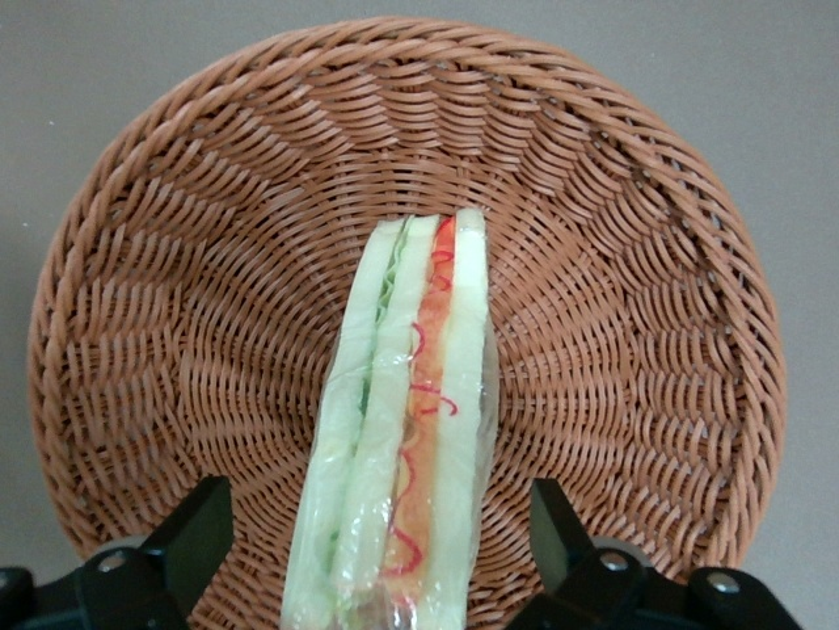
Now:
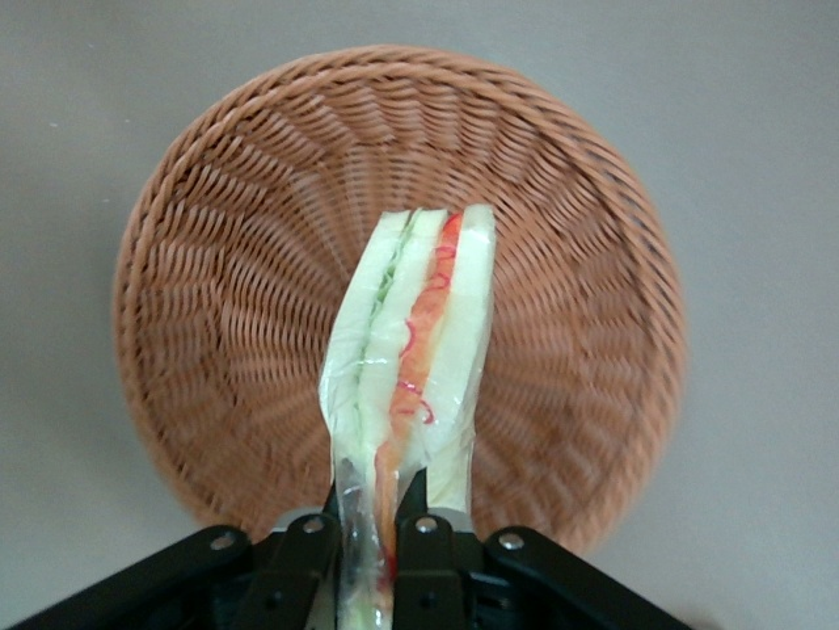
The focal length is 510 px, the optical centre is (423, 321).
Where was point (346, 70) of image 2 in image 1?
[341, 50]
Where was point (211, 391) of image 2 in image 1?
[167, 466]
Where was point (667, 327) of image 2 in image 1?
[763, 379]
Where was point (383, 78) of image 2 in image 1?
[390, 61]
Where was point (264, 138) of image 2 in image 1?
[231, 142]
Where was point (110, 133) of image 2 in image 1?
[29, 139]
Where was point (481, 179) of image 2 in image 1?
[509, 192]
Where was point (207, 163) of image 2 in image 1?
[155, 175]
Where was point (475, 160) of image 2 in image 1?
[500, 169]
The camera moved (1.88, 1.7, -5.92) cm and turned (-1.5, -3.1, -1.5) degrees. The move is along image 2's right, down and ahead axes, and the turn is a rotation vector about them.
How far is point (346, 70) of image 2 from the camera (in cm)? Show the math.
In image 1: (341, 50)
Lens distortion: small
With the camera's turn undone = (341, 50) rotated by (1.5, 3.1, 1.5) degrees = (375, 33)
Shift in y = 33 - 70 = -37 px
Pixels from centre = 33 - 321 = -288 px
Depth = (focal length * move down - pixels from centre * move ahead) / shift = (510 * 1.7 - (-288) * (-5.92)) / (-37) = (867 - 1704.96) / (-37) = -837.96 / (-37) = 22.6 cm
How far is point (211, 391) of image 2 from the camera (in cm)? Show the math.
In image 1: (167, 466)
Lens distortion: small
With the camera's turn undone = (167, 466) rotated by (1.5, 3.1, 1.5) degrees = (199, 442)
Shift in y = 442 - 391 = 51 px
Pixels from centre = 442 - 321 = 121 px
Depth = (focal length * move down - pixels from centre * move ahead) / shift = (510 * 1.7 - 121 * (-5.92)) / 51 = (867 - (-716.32)) / 51 = 1583.32 / 51 = 31.0 cm
